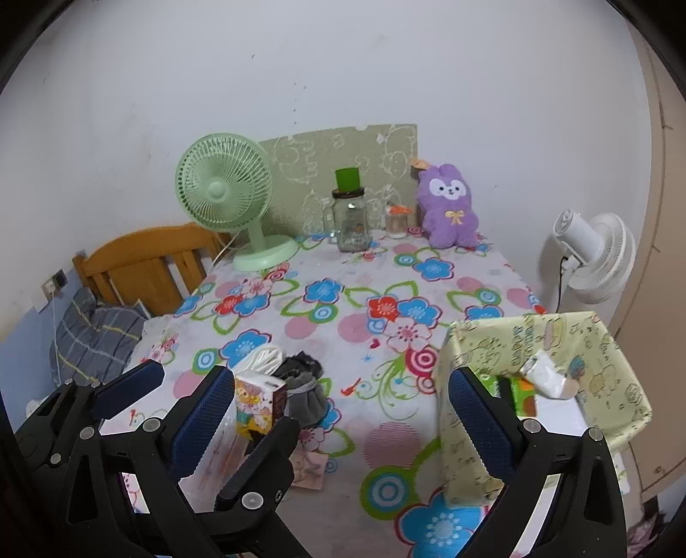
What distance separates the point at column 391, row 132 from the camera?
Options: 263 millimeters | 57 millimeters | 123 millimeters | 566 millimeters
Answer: 566 millimeters
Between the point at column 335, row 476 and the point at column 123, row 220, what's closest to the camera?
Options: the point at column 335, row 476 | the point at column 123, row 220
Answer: the point at column 335, row 476
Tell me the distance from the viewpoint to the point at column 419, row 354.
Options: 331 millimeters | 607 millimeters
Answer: 331 millimeters
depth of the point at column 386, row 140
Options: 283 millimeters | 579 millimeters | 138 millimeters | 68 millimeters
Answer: 579 millimeters
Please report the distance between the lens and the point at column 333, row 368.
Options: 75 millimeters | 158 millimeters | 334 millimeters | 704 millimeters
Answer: 334 millimeters
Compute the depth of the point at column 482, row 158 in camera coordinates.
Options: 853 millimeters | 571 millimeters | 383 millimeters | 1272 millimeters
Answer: 571 millimeters
